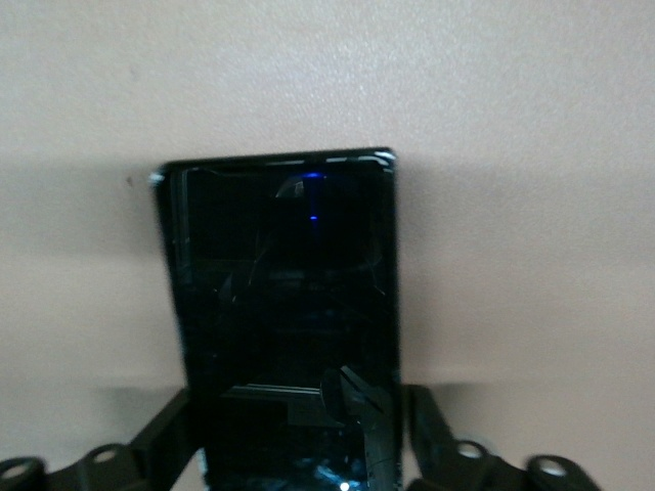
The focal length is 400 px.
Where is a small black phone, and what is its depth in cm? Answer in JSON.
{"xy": [280, 240], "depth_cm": 11.9}
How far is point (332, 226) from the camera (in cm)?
11.7
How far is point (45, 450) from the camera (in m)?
0.148
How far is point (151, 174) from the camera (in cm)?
11.8
